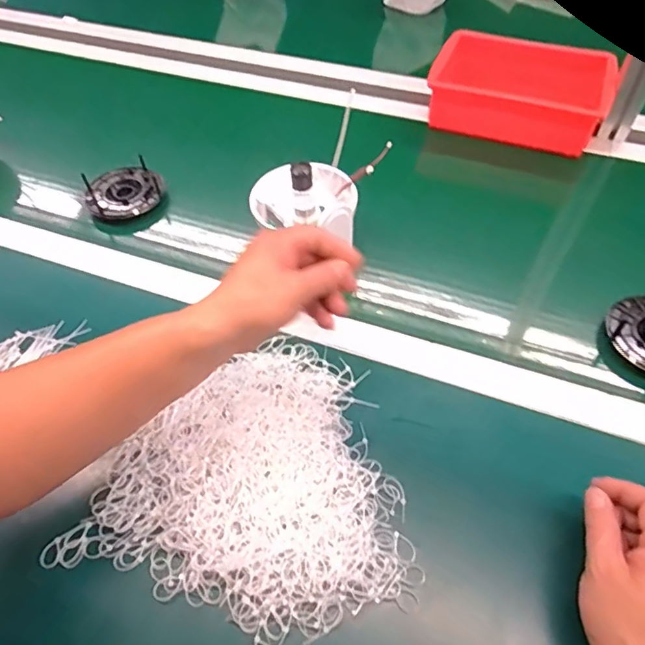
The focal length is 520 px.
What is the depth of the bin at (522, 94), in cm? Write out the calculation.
Edges: (427, 77), (610, 108)
True size ≈ 27.5 cm
Size in pixels = √((610 - 427)² + (108 - 77)²) = 186 px
Depth = focal length × true size / size in pixels = 520 × 27.5 / 186 = 76.9 cm
